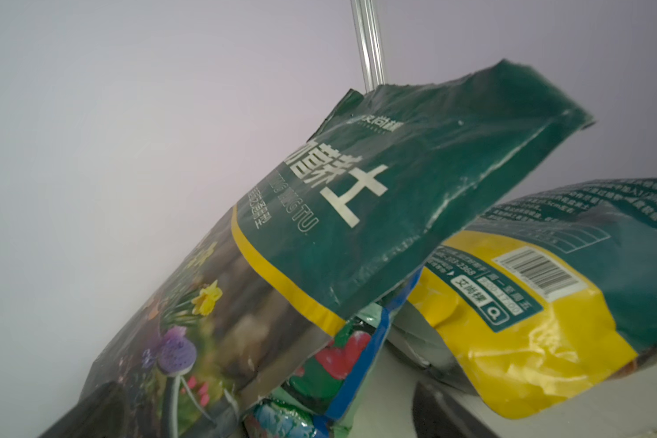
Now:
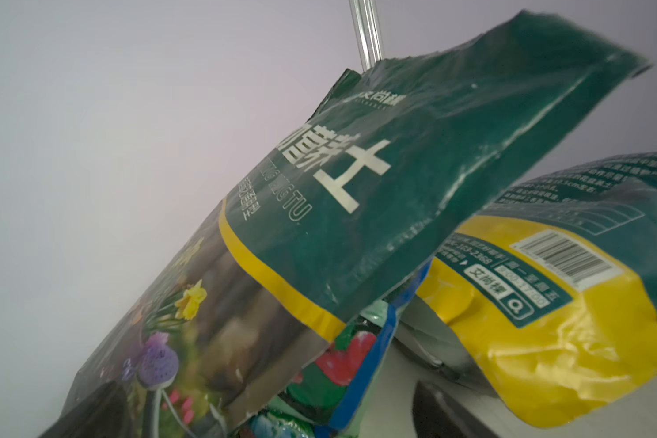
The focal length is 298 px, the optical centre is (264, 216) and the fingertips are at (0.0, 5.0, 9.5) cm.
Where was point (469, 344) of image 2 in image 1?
[453, 345]
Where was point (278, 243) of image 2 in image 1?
[288, 250]
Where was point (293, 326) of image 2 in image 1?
[300, 323]
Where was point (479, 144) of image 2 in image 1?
[460, 176]
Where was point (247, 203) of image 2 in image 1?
[258, 212]
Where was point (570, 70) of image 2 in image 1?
[535, 119]
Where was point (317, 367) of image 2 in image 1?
[317, 362]
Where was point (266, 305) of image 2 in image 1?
[276, 304]
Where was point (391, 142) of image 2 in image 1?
[389, 167]
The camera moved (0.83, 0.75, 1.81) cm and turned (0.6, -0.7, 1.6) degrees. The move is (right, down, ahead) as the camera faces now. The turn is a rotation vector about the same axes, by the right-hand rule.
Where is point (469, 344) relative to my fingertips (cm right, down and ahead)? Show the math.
Same point in image 1: (453, 345)
Lens distortion: small
Without the rotation = (453, 345) rotated by (-0.6, 0.7, -1.6) degrees = (463, 344)
Shift in x = 463 − 469 = -6 px, too small to triangulate
Depth ≈ 15.4 cm
Right of the camera ≈ 10.6 cm
Down from the camera ≈ 6.2 cm
From the fingertips = (right, down, depth) − fingertips = (10.6, 6.2, 15.4) − (0.0, 5.0, 9.5) = (10.6, 1.2, 5.9) cm
Would closing now pinch that exact spot? no
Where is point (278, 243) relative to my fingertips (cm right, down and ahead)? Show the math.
Same point in image 1: (288, 250)
Lens distortion: small
Without the rotation = (288, 250) rotated by (-0.6, 0.7, -1.6) degrees = (293, 252)
Shift in x = 293 − 278 = 15 px
Pixels from centre = 293 − 264 = 29 px
Depth = (focal length × move right − pixels from centre × move ahead) ÷ shift = (298 × 0.83 − 29 × 1.81) ÷ 15 = (247.34 − 52.49) ÷ 15 = 194.85 ÷ 15 = 13.0 cm
Right of the camera = (x − centre x) × depth ÷ focal length = (278 − 264) × 13.0 ÷ 298 = 0.6 cm
Down from the camera = (y − centre y) × depth ÷ focal length = (243 − 216) × 13.0 ÷ 298 = 1.2 cm
From the fingertips = (right, down, depth) − fingertips = (0.6, 1.2, 13.0) − (0.0, 5.0, 9.5) = (0.6, -3.8, 3.5) cm
Would closing now pinch that exact spot? no
